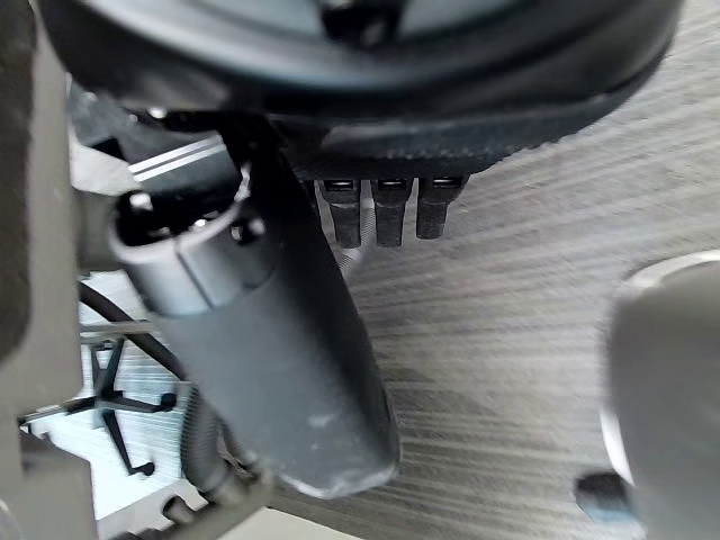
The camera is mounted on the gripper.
| point 612,271 camera depth (centimeters) | 51.2 |
| dist point 289,228 to point 331,147 (centimeters) | 1.9 |
| less depth (point 267,123 vs point 387,201) | point 267,123 |
| larger camera distance point 331,147 or point 540,399 | point 540,399 |
| estimated depth of point 406,477 (centimeters) | 68.0 |
